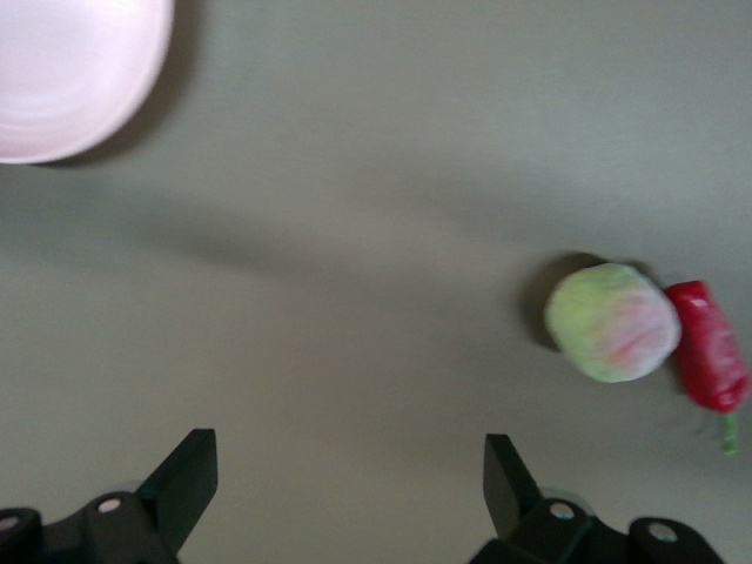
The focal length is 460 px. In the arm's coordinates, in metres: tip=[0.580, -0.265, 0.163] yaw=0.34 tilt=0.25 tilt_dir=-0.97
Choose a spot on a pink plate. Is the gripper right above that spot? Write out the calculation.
Pink plate: pixel (79, 59)
Where the gripper would land: (348, 298)
Offset right in the picture ≈ -0.145 m
Offset up in the picture ≈ 0.154 m
Picture right, in the arm's axes = (cos(yaw), sin(yaw)) = (cos(0.34), sin(0.34)) = (0.943, 0.333)
Picture up, in the arm's axes = (-sin(yaw), cos(yaw)) = (-0.333, 0.943)
Move = offset right * picture right + offset up * picture up = -0.145 * (0.943, 0.333) + 0.154 * (-0.333, 0.943) = (-0.188, 0.097) m
Goal = tip + move = (0.580, -0.265) + (-0.188, 0.097) = (0.392, -0.168) m
Distance to move = sqrt((-0.188)^2 + 0.097^2) = 0.212 m
Lined up (within 0.02 m)? 0.212 >= 0.02, so no
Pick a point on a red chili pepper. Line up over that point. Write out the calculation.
Red chili pepper: pixel (711, 364)
Where the gripper would land: (348, 298)
Offset right in the picture ≈ 0.259 m
Offset up in the picture ≈ -0.051 m
Picture right, in the arm's axes = (cos(yaw), sin(yaw)) = (cos(0.34), sin(0.34)) = (0.943, 0.333)
Picture up, in the arm's axes = (-sin(yaw), cos(yaw)) = (-0.333, 0.943)
Move = offset right * picture right + offset up * picture up = 0.259 * (0.943, 0.333) + (-0.051) * (-0.333, 0.943) = (0.261, 0.038) m
Goal = tip + move = (0.580, -0.265) + (0.261, 0.038) = (0.841, -0.227) m
Distance to move = sqrt(0.261^2 + 0.038^2) = 0.264 m
Already lined up (within 0.02 m)? 0.264 >= 0.02, so no
